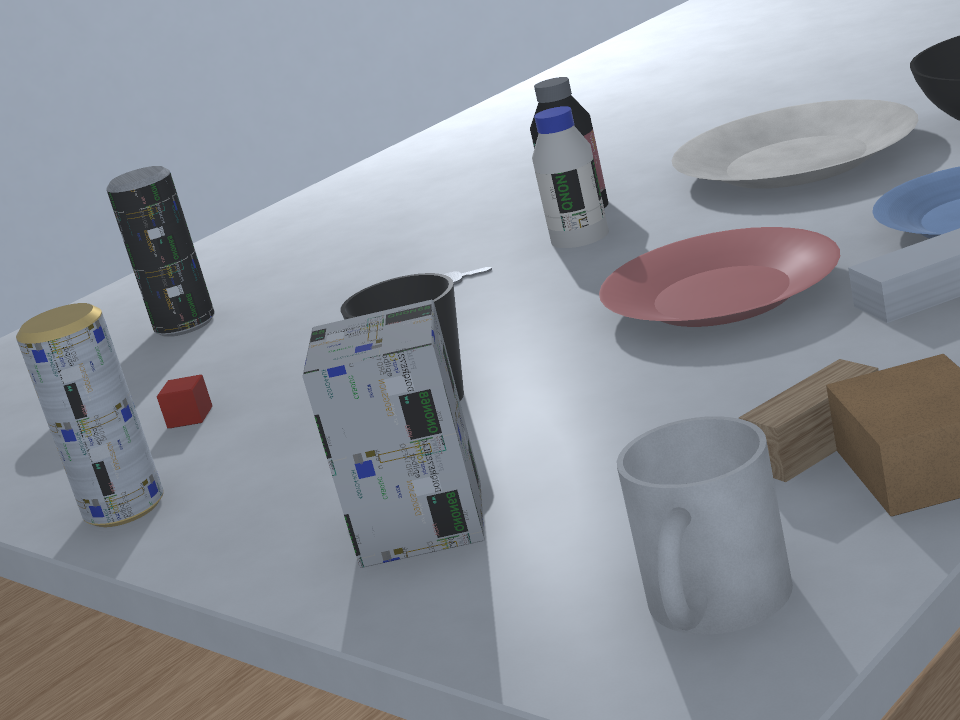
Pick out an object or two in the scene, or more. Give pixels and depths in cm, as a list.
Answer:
- plate (795,143): 138.6 cm
- box (902,432): 76.9 cm

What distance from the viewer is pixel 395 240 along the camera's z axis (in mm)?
1412

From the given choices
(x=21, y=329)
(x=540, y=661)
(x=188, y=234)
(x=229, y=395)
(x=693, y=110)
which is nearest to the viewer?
(x=540, y=661)

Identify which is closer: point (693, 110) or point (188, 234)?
point (188, 234)

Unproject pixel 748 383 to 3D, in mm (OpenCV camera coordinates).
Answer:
(164, 14, 961)

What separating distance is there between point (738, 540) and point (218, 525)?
369 millimetres

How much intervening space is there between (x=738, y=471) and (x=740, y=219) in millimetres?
581

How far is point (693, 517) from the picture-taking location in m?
0.70

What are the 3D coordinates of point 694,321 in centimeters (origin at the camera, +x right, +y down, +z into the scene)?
(14.3, -2.6, 104.9)

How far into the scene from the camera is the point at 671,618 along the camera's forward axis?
2.241ft

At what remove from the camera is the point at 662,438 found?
0.75m

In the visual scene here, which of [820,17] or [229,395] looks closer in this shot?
[229,395]

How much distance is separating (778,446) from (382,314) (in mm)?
227

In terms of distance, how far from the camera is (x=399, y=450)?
2.732 feet

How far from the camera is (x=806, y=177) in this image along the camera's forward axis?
50.06 inches

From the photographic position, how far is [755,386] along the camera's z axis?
955mm

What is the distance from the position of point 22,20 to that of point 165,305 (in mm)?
3196

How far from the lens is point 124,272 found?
447.7 centimetres
